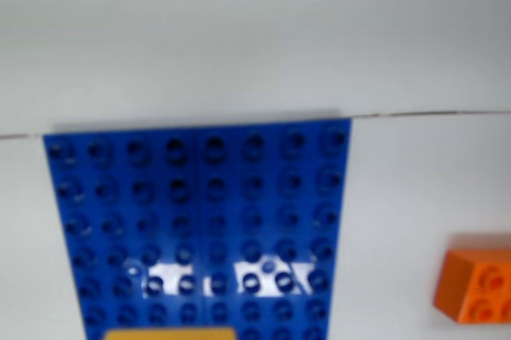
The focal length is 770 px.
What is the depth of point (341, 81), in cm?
27.9
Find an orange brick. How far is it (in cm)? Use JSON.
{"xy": [477, 285], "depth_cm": 29.3}
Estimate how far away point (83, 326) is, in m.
0.300
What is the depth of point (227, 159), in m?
0.280
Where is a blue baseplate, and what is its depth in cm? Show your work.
Location: (207, 225)
Edges: (69, 259), (337, 245)
Size in the image = √((337 − 69)² + (259 − 245)²) = 268 px
Real size ≈ 10.0 cm
Distance = focal length × real size / size in the image = 770 × 10.0 / 268 = 28.7 cm
